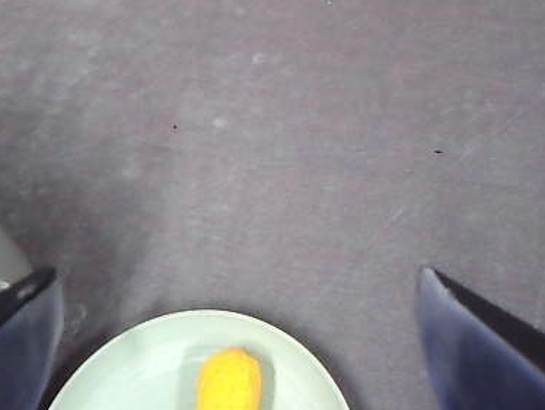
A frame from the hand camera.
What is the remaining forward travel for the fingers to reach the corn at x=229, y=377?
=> 203 millimetres
